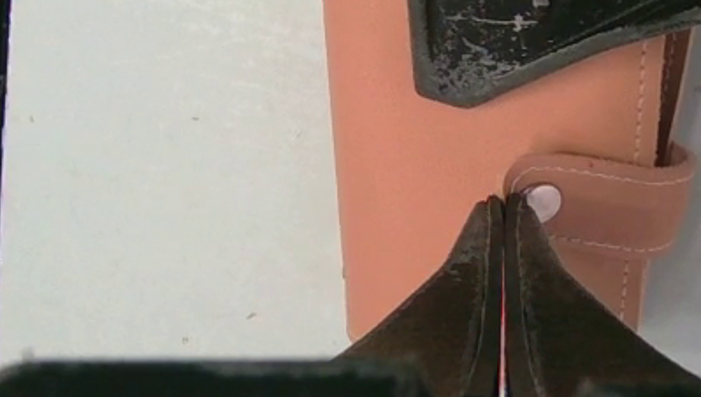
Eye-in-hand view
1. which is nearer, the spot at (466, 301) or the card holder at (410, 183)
spot at (466, 301)
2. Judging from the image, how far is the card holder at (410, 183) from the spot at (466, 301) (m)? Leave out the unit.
0.074
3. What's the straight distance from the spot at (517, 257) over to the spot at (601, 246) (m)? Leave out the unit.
0.047
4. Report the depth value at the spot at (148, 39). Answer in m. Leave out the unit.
0.192
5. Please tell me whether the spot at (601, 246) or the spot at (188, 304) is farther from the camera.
spot at (188, 304)
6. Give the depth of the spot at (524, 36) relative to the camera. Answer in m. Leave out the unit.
0.123
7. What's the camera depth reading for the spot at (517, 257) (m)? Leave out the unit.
0.111
